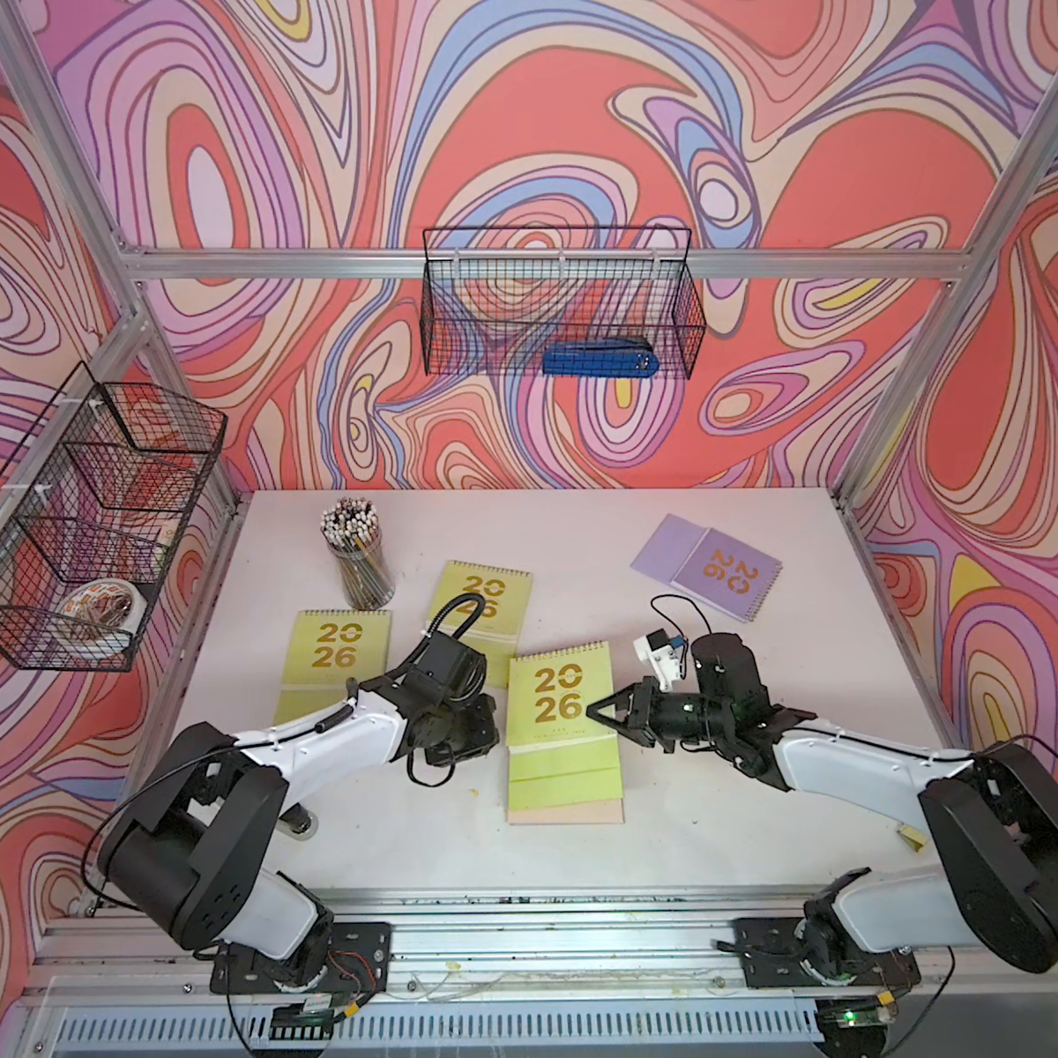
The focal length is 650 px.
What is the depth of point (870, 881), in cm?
63.8
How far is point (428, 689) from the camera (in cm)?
71.1
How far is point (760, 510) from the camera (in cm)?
123.0
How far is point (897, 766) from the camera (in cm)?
52.3
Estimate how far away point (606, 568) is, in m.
1.111
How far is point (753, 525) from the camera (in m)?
1.195
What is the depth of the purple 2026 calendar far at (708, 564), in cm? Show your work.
Edges: (652, 538), (764, 591)
Actual span ≈ 20.9 cm
Apparent span = √((764 − 652)² + (591 − 538)²) = 124 px
Depth = focal length × actual span / apparent span = 650 × 20.9 / 124 = 109.6 cm
